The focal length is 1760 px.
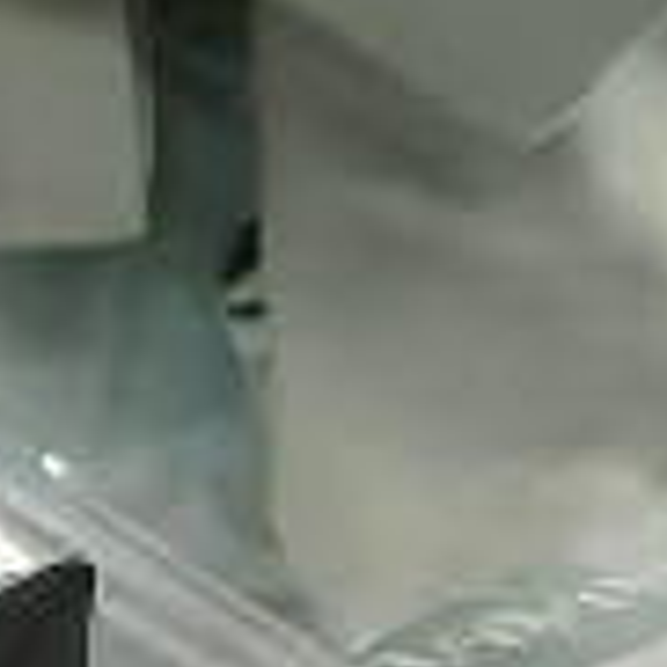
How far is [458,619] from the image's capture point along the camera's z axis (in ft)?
1.091

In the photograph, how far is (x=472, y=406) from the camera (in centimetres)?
30.1

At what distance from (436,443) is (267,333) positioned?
5.0cm

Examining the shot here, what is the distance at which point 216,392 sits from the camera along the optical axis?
259mm

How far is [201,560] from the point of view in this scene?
270 millimetres

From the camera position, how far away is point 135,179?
0.765 ft

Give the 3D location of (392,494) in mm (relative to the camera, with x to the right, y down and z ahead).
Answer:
(10, 27, 293)

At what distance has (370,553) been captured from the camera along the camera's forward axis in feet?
0.964

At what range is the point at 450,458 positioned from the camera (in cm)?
30.1

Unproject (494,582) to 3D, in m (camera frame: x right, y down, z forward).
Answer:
(0.031, 0.048, 0.337)

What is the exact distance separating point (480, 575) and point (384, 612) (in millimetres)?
22

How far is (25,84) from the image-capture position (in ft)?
0.704

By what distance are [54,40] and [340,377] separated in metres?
0.081

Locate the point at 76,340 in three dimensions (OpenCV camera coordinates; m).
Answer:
(-0.034, 0.001, 0.235)

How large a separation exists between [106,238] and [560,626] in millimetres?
169

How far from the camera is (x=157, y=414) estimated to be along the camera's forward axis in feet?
0.824

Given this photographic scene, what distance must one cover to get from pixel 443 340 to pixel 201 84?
7.4 cm
